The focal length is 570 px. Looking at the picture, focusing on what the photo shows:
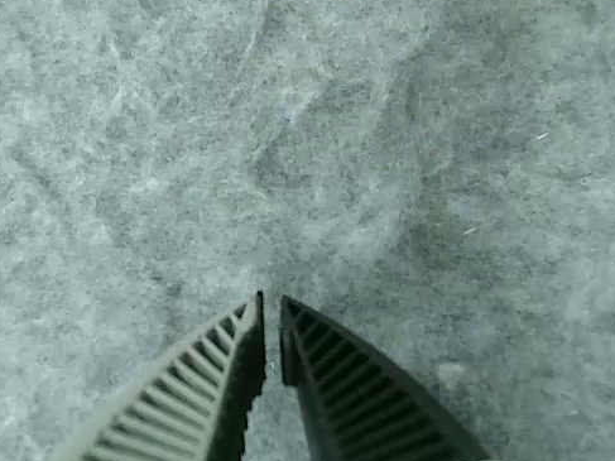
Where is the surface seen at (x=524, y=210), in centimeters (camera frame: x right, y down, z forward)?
(5.5, -0.5, 14.2)

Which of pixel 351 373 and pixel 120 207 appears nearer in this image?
pixel 351 373

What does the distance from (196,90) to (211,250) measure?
0.148 ft

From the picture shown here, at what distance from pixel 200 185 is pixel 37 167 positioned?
0.04 metres

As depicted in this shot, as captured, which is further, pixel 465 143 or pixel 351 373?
pixel 465 143

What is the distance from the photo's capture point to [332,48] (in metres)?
0.16

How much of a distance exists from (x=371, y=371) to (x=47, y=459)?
89 millimetres

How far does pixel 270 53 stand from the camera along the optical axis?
0.16 metres

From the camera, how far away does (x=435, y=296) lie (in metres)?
0.14

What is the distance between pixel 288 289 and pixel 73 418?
6.1 centimetres

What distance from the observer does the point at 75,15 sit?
0.17 metres

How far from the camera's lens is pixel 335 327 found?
0.391ft

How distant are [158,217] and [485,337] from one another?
89mm

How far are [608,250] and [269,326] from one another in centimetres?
8.6

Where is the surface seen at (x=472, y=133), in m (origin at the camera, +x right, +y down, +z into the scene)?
(0.043, -0.025, 0.148)

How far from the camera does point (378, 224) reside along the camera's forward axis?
145 mm

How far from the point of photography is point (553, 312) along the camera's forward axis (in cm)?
13.6

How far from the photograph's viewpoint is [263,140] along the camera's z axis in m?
0.15

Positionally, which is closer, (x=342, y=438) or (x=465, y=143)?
(x=342, y=438)

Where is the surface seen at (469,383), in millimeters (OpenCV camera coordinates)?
(39, 37, 134)

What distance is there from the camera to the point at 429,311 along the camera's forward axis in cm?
13.9
